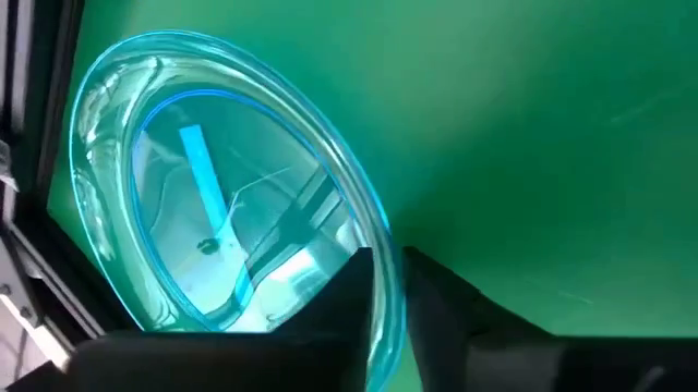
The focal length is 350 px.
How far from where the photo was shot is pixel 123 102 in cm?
15.0

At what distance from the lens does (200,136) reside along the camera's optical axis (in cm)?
13.6

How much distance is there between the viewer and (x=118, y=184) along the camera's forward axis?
17.4 centimetres

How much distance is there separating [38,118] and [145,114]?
0.09 meters

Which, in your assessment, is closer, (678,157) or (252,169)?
(678,157)

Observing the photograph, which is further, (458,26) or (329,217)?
(329,217)

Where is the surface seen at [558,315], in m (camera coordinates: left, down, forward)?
(-0.059, 0.033, 0.100)

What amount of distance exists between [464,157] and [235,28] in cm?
8.8

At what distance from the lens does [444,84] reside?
94 millimetres

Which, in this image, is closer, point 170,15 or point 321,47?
point 321,47

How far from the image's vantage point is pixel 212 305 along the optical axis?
16.1 cm

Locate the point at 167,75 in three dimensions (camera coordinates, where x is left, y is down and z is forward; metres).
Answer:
(0.070, -0.047, 0.133)

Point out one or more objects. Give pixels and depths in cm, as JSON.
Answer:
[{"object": "blue plate", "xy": [218, 186], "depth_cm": 13.7}]

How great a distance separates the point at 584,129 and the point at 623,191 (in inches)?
0.69

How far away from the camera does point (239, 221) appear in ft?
0.45

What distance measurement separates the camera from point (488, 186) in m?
0.10

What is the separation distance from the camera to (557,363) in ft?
0.12
